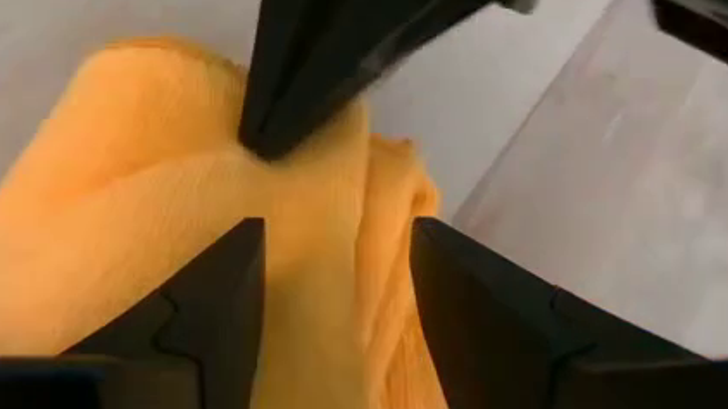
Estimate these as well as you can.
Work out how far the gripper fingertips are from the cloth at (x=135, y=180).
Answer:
5.8 centimeters
